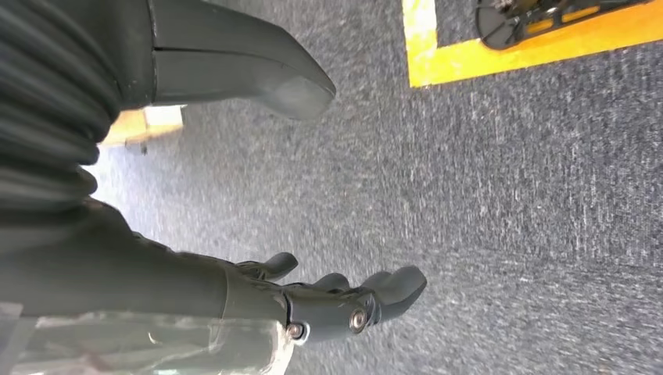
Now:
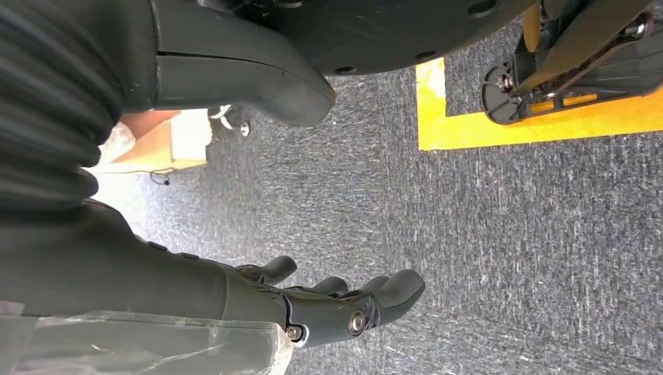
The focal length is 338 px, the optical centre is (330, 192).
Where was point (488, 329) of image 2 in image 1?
[488, 257]
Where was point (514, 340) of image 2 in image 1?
[514, 264]
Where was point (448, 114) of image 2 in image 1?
[439, 45]
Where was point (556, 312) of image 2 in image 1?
[554, 233]
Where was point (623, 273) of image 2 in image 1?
[620, 188]
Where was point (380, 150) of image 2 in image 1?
[369, 91]
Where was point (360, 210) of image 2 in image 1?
[352, 156]
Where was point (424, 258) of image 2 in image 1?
[422, 197]
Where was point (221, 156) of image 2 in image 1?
[199, 117]
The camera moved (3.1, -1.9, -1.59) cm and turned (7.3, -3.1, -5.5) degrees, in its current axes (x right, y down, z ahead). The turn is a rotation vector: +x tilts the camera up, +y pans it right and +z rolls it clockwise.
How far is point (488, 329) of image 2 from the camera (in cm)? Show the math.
Match in image 1: (488, 257)
Lens distortion: small
Without the rotation = (488, 257) rotated by (-7.3, 3.1, 5.5) degrees = (508, 322)
Parallax in x = 508 − 488 = 20 px
Pixels from centre = 508 − 330 = 178 px
Depth = (focal length × move right − pixels from centre × move ahead) ÷ parallax = (338 × 3.1 − 178 × (-1.59)) ÷ 20 = (1047.8 − (-283.02)) ÷ 20 = 1330.82 ÷ 20 = 66.5 cm
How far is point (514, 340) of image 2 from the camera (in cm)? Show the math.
Match in image 1: (514, 264)
Lens distortion: small
Without the rotation = (514, 264) rotated by (-7.3, 3.1, 5.5) degrees = (536, 333)
Parallax in x = 536 − 514 = 22 px
Pixels from centre = 536 − 330 = 206 px
Depth = (focal length × move right − pixels from centre × move ahead) ÷ parallax = (338 × 3.1 − 206 × (-1.59)) ÷ 22 = (1047.8 − (-327.54)) ÷ 22 = 1375.34 ÷ 22 = 62.5 cm
